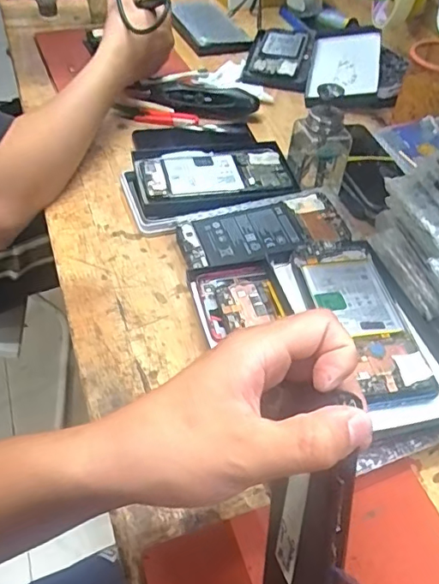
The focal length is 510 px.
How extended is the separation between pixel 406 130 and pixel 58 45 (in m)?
0.55

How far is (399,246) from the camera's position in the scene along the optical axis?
1.497 ft

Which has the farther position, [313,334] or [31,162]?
[31,162]

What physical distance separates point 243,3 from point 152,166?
471mm

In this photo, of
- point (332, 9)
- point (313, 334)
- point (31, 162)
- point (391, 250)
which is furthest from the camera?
point (332, 9)

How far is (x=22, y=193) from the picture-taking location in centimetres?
50.9

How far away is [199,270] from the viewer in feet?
1.54

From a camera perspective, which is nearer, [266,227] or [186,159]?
[266,227]

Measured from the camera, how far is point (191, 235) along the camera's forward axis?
504 millimetres

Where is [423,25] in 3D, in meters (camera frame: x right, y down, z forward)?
(0.293, -0.381, 0.749)

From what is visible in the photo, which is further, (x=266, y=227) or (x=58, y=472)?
(x=266, y=227)

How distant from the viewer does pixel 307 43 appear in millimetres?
795

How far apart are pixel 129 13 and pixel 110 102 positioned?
104 millimetres

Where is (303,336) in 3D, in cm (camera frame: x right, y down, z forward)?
(4.0, 2.2, 24.5)

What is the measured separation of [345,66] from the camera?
0.74 meters

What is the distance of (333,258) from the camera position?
0.46 metres

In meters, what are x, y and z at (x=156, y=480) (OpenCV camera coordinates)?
(-0.027, 0.082, 0.220)

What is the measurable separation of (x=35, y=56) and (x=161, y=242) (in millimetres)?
395

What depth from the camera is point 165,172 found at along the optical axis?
54.8cm

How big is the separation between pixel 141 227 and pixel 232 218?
0.09 meters

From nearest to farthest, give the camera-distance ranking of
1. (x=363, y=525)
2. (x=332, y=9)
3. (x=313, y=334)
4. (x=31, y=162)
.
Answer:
1. (x=313, y=334)
2. (x=363, y=525)
3. (x=31, y=162)
4. (x=332, y=9)

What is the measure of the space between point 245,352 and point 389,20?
25.63 inches

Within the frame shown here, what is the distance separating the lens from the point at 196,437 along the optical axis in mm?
218
